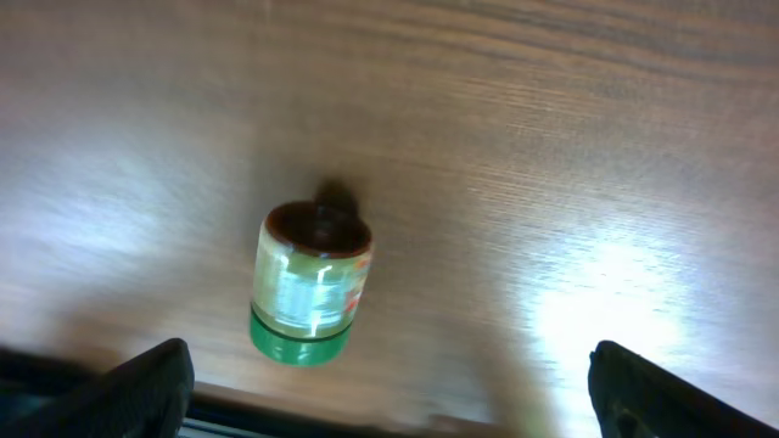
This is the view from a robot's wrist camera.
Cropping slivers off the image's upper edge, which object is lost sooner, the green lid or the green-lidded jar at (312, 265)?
the green-lidded jar

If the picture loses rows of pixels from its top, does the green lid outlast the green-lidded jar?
yes

